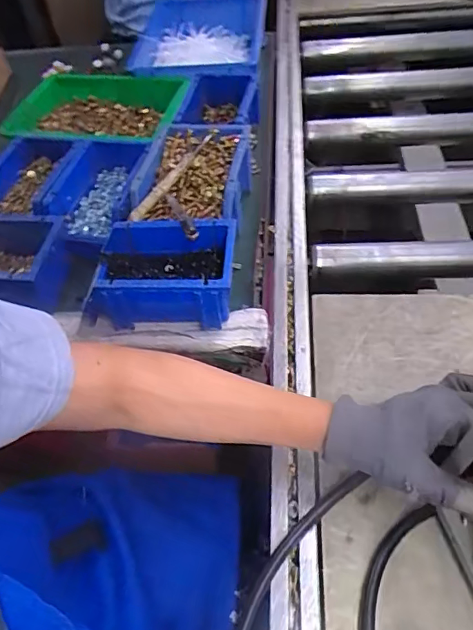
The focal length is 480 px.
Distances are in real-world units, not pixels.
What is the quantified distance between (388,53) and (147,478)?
945 millimetres

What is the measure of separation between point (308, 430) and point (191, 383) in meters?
0.104

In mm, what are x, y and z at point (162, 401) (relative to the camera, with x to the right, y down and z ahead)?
(-62, 73, 405)

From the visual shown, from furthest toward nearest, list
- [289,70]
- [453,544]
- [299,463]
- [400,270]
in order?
1. [289,70]
2. [400,270]
3. [299,463]
4. [453,544]

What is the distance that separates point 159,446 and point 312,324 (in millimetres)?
392

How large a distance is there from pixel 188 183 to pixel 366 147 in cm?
40.0

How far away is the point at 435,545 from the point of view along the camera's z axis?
1.303 feet

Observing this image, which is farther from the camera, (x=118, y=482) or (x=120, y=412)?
(x=118, y=482)

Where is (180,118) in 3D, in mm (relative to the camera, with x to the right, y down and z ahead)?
(-79, -275, 675)

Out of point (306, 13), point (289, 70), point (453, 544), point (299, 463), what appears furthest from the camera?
point (306, 13)

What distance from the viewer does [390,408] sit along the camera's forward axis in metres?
0.373

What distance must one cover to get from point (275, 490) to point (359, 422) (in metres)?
0.106

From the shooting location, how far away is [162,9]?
1197 mm

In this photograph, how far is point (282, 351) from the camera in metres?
0.528

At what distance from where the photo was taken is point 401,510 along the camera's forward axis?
1.365 ft

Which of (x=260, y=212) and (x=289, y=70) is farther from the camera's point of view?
(x=289, y=70)

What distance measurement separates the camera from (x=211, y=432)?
41.2cm

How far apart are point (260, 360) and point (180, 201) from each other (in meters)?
0.230

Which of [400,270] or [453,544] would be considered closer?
[453,544]

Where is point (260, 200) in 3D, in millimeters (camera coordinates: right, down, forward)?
(34, -162, 680)

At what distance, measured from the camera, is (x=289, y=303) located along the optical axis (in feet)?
1.912

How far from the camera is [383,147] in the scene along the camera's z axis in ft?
2.779

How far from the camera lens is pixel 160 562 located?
0.499 m
